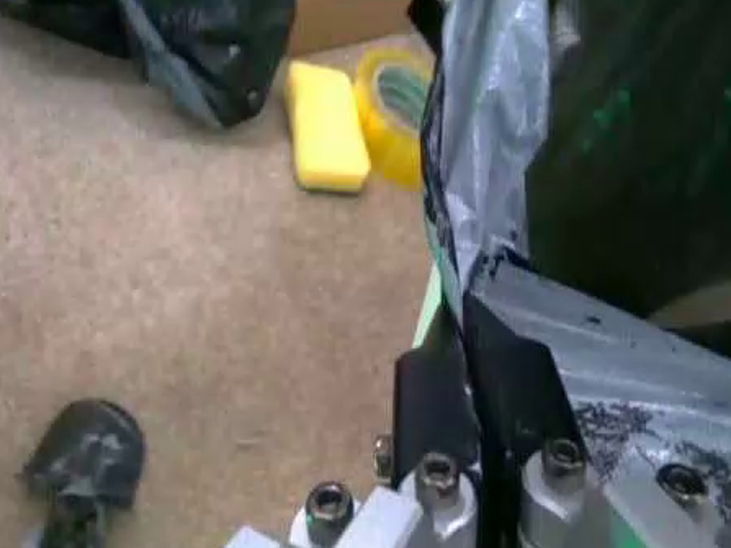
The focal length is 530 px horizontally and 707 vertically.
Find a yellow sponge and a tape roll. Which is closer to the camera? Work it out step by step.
Yellow sponge: at (332, 159), depth ≈ 50.8 cm
Tape roll: at (394, 77), depth ≈ 59.2 cm
Compare the depths: 50.8 < 59.2
Answer: yellow sponge
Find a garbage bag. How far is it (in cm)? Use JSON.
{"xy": [193, 4], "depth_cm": 43.4}
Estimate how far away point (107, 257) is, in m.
0.40
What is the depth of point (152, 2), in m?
0.43
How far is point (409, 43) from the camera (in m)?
0.70
